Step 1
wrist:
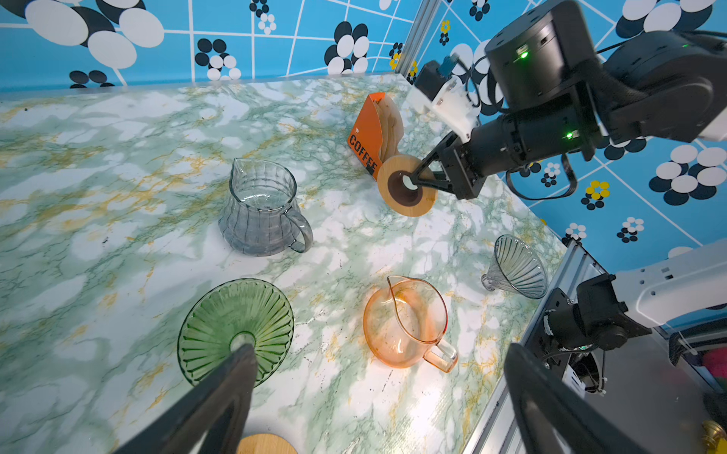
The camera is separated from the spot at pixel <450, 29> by 29.7 inches.
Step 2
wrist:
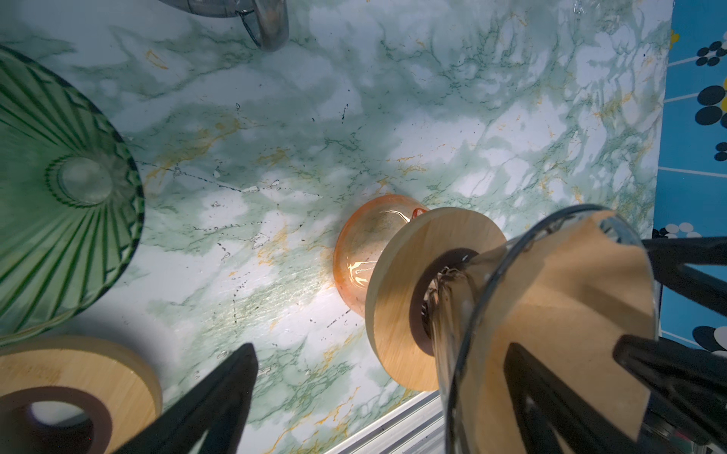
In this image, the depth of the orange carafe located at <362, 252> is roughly 8.7 inches.
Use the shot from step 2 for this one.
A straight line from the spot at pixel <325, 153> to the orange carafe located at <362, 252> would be 3.3 inches long.
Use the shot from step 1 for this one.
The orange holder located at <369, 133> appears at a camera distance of 19.7 inches.
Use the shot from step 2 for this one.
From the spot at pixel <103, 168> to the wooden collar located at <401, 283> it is 7.1 inches.
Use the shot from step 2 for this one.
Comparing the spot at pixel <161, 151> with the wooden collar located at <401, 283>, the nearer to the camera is the wooden collar located at <401, 283>.
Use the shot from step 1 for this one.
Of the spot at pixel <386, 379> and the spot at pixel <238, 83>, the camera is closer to the spot at pixel <386, 379>.
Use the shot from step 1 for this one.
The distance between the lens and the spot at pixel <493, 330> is 17.5 inches.
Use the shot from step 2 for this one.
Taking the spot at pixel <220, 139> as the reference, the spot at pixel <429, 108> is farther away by 2.5 inches.
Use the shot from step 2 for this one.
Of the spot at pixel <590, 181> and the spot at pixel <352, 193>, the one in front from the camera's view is the spot at pixel <352, 193>.
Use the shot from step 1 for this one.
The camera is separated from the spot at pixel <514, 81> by 9.0 inches.
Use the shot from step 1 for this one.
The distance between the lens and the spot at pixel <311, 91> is 24.2 inches.
